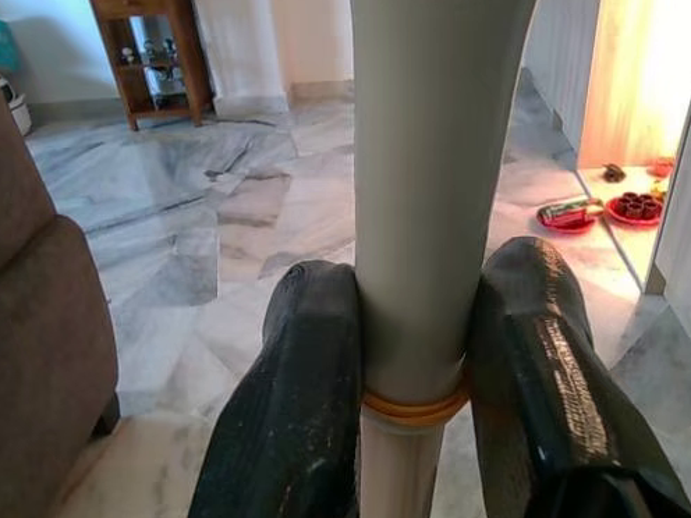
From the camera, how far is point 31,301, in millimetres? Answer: About 845 millimetres.
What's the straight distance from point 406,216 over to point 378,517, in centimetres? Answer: They're about 7.7 centimetres apart.
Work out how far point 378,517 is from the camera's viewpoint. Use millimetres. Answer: About 123 millimetres from the camera.
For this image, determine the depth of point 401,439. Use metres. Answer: Around 0.104 metres.
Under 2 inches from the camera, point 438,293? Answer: nope
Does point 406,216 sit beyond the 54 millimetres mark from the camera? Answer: yep
